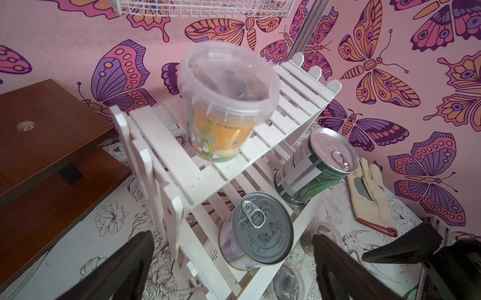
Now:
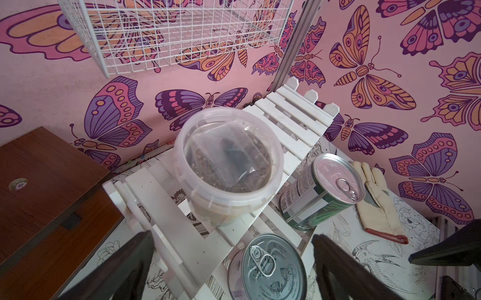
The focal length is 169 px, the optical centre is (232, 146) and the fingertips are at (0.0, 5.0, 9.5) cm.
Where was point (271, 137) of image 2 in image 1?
[271, 77]
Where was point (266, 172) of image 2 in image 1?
[262, 98]
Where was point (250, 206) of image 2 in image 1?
[246, 118]
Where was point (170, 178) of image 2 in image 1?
[173, 120]
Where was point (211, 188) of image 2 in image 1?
[212, 92]
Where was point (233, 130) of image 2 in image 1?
[236, 66]
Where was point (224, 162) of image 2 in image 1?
[225, 84]
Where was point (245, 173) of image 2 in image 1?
[243, 94]
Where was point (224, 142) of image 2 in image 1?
[226, 72]
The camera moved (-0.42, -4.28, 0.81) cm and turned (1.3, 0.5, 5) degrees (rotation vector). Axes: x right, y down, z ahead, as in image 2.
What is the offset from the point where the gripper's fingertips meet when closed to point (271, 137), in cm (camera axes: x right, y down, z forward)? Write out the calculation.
Same point in image 1: (271, 77)
Lens distortion: small
Without the rotation = (271, 77) rotated by (-1.3, -0.5, -5) degrees = (263, 79)
Parallax in y = 79 − 137 = -58 px
Pixels from centre = 79 − 146 = -67 px
Depth = (focal length × move down − pixels from centre × move ahead) / parallax = (169 × (-4.28) − (-67) × 0.81) / (-58) = (-723.32 − (-54.27)) / (-58) = -669.05 / (-58) = 11.5 cm
Right of the camera = (x − centre x) × depth / focal length = (271 − 232) × 11.5 / 169 = 2.7 cm
Down from the camera = (y − centre y) × depth / focal length = (137 − 146) × 11.5 / 169 = -0.6 cm
From the fingertips = (right, down, depth) − fingertips = (2.7, -0.6, 11.5) − (0.0, 5.0, 9.5) = (2.7, -5.6, 2.0) cm
Between the fingers? no
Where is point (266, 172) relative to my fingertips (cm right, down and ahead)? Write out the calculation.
Same point in image 1: (262, 98)
Lens distortion: small
Without the rotation = (262, 98) rotated by (-1.3, -0.5, -5) degrees = (256, 100)
Parallax in y = 100 − 172 = -72 px
Pixels from centre = 100 − 146 = -46 px
Depth = (focal length × move down − pixels from centre × move ahead) / parallax = (169 × (-4.28) − (-46) × 0.81) / (-72) = (-723.32 − (-37.26)) / (-72) = -686.06 / (-72) = 9.5 cm
Right of the camera = (x − centre x) × depth / focal length = (266 − 232) × 9.5 / 169 = 1.9 cm
Down from the camera = (y − centre y) × depth / focal length = (172 − 146) × 9.5 / 169 = 1.5 cm
From the fingertips = (right, down, depth) − fingertips = (1.9, 1.5, 9.5) − (0.0, 5.0, 9.5) = (1.9, -3.5, 0.0) cm
Between the fingers? no
